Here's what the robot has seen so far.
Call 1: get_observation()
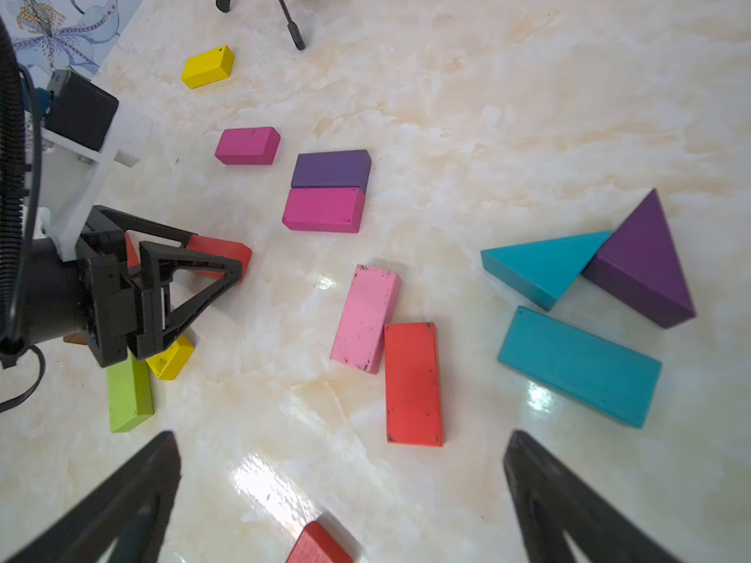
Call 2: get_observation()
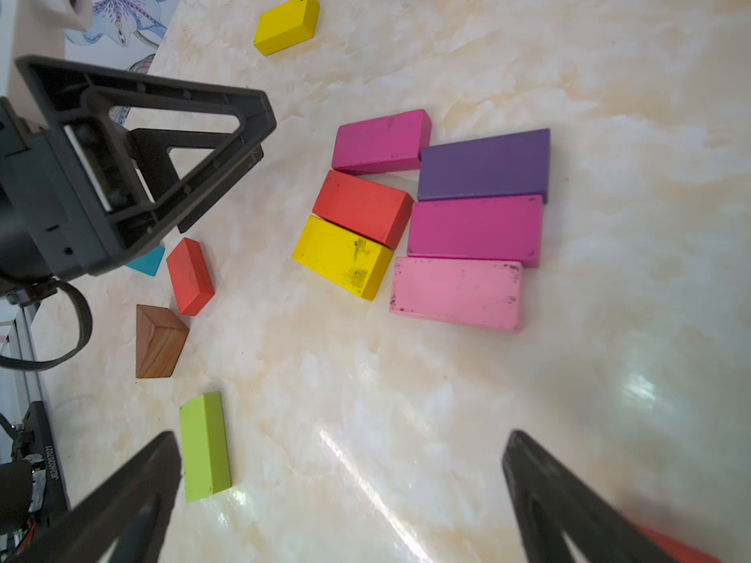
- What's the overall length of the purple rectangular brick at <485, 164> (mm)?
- ~60mm
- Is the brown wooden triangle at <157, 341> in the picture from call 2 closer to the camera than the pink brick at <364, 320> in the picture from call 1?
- no
